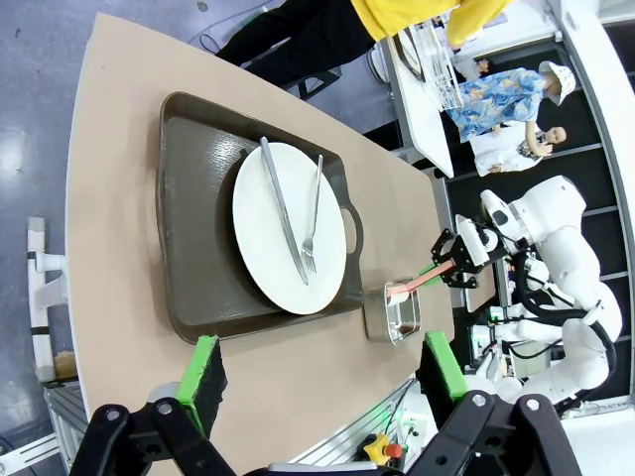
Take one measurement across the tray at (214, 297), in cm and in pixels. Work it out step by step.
Real size ≈ 28.1 cm
Edges: (247, 117), (272, 328)
Size in pixels = √((272 - 247)² + (328 - 117)²) = 212 px
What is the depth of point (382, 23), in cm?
96.5
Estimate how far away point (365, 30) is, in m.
0.993
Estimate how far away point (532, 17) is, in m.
3.250
